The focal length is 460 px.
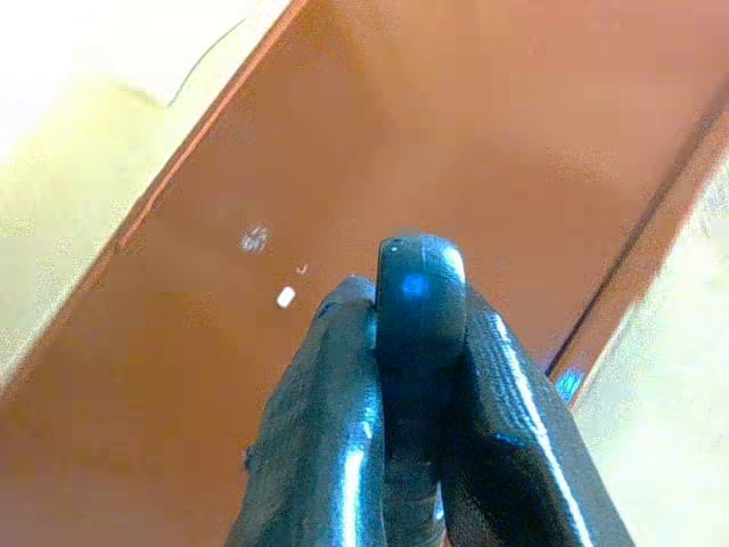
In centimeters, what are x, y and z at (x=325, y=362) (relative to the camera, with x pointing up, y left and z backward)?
(-1.4, 0.6, -6.6)

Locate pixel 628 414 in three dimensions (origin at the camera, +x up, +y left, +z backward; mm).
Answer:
(-197, -349, -611)

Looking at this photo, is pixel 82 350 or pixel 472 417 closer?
pixel 472 417

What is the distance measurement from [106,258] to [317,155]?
464 mm

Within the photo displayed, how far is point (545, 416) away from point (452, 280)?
0.022 meters

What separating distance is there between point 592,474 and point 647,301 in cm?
70.1

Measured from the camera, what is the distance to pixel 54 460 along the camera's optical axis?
0.860 meters

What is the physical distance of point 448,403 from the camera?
70mm

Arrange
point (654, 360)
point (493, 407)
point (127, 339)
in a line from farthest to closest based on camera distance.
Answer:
point (127, 339) → point (654, 360) → point (493, 407)

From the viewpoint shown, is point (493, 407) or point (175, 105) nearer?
point (493, 407)

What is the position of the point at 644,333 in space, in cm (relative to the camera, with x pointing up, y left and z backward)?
(-9.4, -38.8, -64.1)

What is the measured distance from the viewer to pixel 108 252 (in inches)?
35.76

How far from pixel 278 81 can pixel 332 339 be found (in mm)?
946

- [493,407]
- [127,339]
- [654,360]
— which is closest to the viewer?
[493,407]

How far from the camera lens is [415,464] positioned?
0.243ft

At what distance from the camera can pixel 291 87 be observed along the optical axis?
0.913 metres

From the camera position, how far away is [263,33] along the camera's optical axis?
3.056 feet

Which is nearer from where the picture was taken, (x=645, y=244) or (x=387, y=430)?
(x=387, y=430)

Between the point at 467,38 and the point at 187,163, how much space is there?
592mm

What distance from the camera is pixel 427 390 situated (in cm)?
6.9

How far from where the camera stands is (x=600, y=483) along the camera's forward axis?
0.191 feet

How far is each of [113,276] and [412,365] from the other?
38.31 inches

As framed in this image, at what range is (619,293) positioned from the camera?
65.8cm
